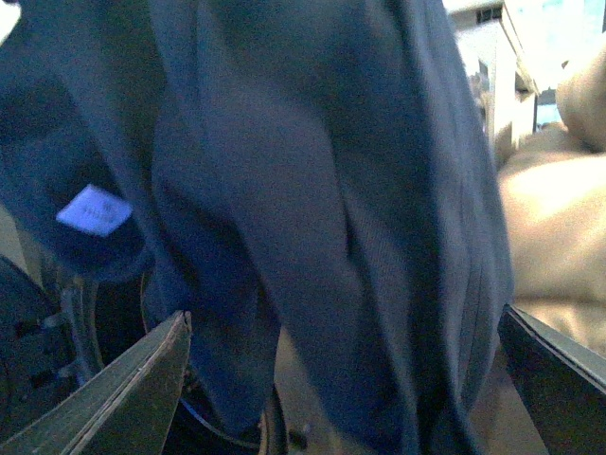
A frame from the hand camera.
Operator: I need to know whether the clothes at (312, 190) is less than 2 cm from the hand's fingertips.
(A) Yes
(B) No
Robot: B
